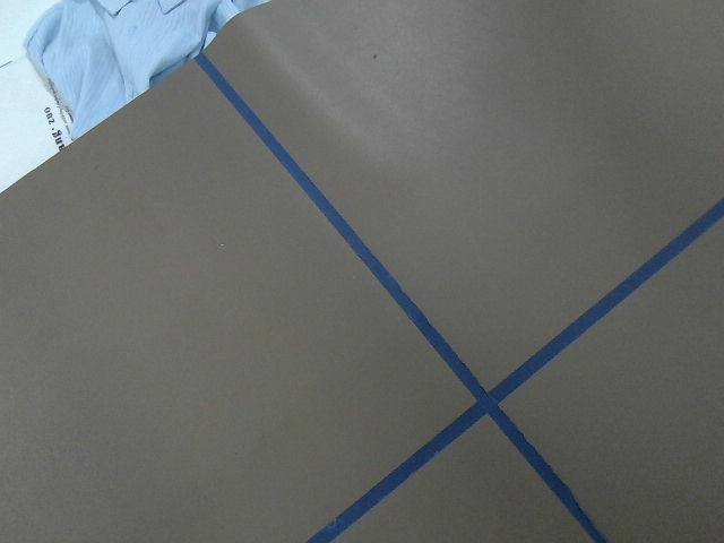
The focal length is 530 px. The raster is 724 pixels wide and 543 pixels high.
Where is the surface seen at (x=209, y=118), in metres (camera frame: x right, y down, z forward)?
(-0.135, -0.139, 0.467)

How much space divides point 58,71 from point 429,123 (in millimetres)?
447

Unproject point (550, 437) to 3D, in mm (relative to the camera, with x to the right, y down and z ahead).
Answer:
(127, 110, 357)

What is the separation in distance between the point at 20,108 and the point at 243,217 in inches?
15.30

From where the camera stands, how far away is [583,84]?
43.3 centimetres

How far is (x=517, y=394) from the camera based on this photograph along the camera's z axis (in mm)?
367

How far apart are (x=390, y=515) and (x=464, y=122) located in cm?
30.6

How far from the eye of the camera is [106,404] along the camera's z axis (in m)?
0.401

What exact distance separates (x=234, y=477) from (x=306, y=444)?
0.183ft

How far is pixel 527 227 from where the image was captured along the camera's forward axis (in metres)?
0.403

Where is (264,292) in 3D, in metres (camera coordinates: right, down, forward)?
(-0.077, 0.014, 0.413)

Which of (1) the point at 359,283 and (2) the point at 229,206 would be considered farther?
(2) the point at 229,206

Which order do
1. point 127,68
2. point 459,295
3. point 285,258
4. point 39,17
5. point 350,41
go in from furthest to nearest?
point 39,17
point 127,68
point 350,41
point 285,258
point 459,295

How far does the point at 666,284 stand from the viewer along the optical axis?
37.8 cm

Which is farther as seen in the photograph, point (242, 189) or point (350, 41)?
point (350, 41)

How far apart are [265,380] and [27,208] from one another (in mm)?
270

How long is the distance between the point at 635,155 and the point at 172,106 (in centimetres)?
39.4

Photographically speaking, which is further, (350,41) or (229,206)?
(350,41)

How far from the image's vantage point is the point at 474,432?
0.364 meters

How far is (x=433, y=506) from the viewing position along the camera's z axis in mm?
353

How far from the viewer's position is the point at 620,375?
1.194ft

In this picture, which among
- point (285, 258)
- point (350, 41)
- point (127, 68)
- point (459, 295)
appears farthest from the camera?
point (127, 68)

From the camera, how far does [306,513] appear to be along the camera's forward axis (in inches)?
14.23
